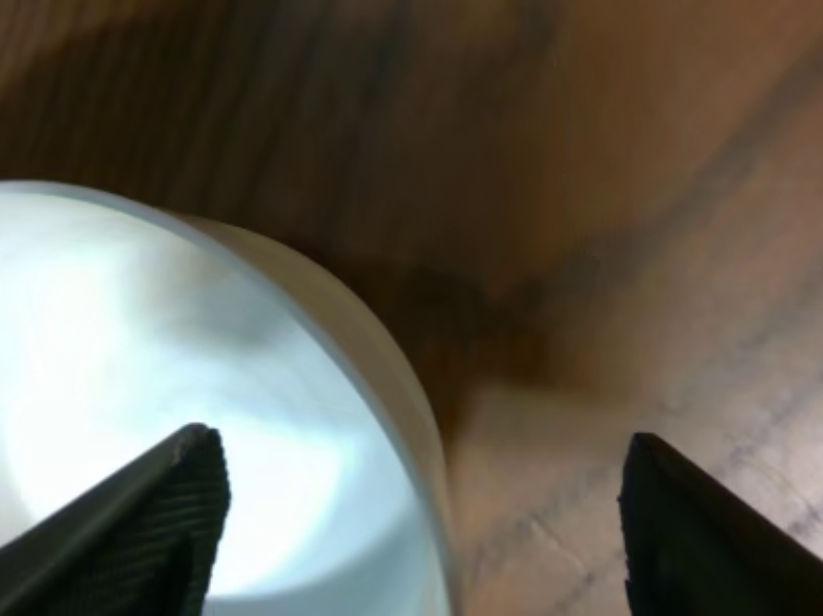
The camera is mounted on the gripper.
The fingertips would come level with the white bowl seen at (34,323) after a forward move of 4.3cm.
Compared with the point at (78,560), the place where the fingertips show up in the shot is higher.
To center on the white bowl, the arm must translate left.
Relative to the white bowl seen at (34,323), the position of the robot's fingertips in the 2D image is lower.
